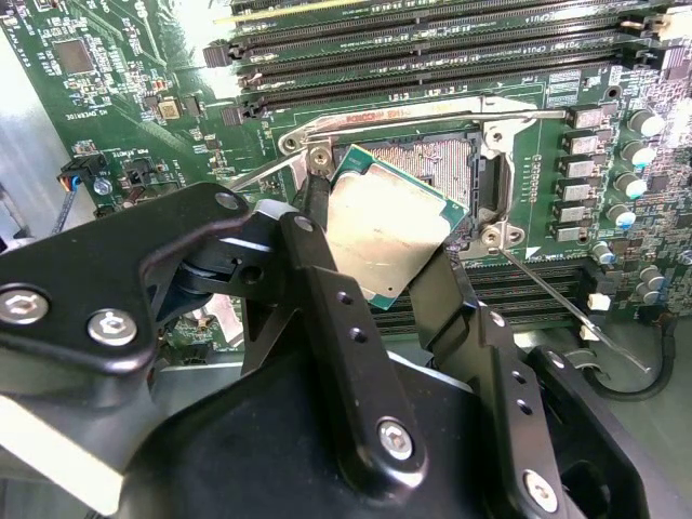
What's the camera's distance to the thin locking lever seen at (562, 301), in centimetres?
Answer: Roughly 20.9 cm from the viewpoint.
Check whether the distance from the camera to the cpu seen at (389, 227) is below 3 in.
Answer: No.
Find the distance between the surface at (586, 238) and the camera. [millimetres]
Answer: 197 mm from the camera.
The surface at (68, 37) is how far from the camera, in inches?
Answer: Roughly 6.1 in from the viewpoint.
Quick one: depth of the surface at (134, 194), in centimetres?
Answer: Roughly 18.4 cm.
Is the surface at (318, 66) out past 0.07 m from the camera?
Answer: Yes.
